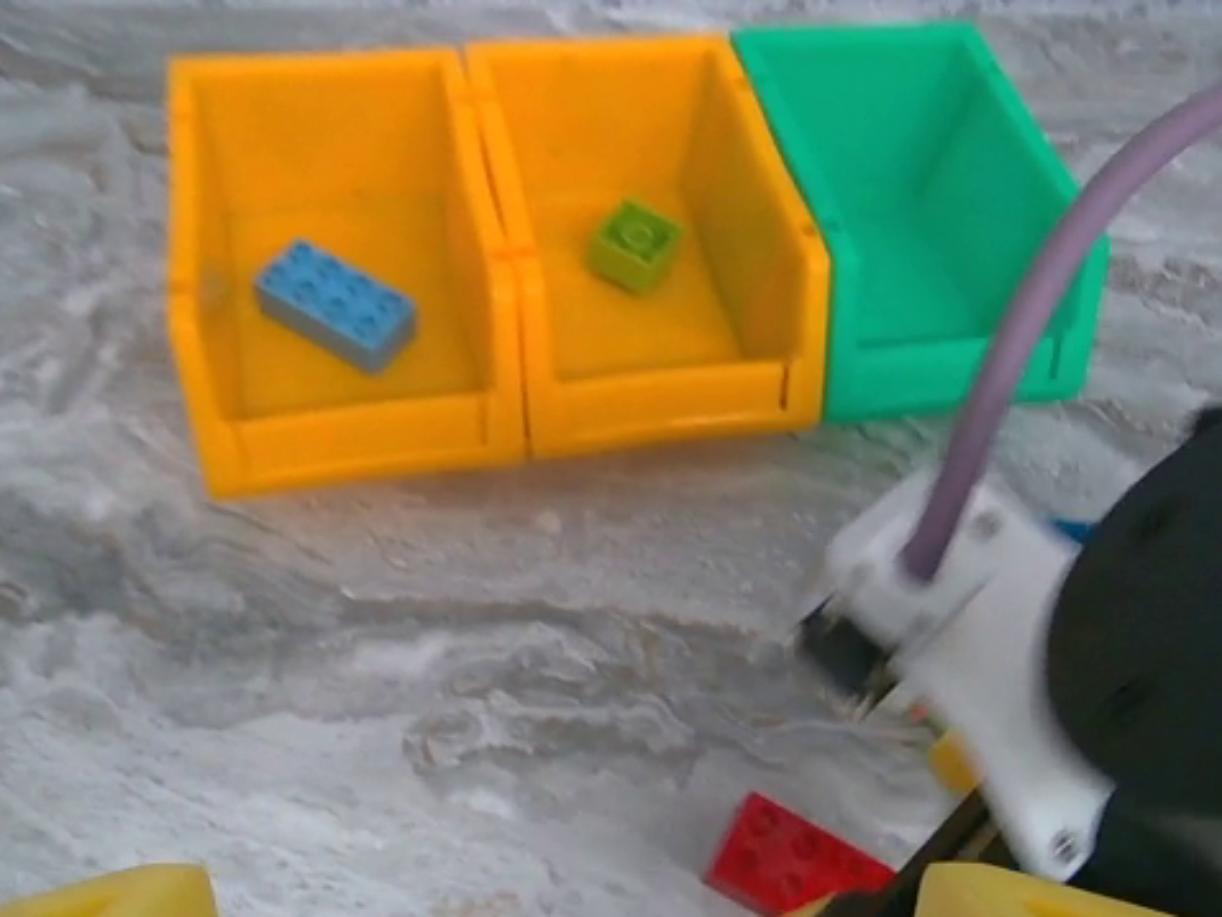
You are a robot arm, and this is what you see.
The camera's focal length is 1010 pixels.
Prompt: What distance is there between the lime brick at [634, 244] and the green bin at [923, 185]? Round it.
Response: about 0.16m

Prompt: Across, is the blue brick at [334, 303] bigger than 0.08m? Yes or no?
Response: no

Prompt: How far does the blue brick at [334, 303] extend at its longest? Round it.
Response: about 0.07m

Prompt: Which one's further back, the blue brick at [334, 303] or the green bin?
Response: the green bin

